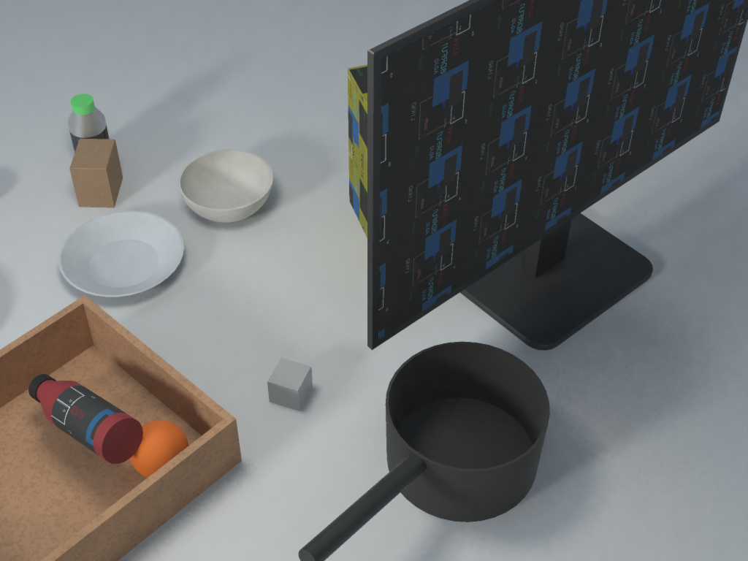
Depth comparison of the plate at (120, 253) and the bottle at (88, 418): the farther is the plate.
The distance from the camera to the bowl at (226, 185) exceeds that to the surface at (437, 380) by 0.28 metres.
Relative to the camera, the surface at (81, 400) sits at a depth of 1.17 metres.
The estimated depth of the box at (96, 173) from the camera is 1.47 metres.
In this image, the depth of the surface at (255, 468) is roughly 1.22 metres.
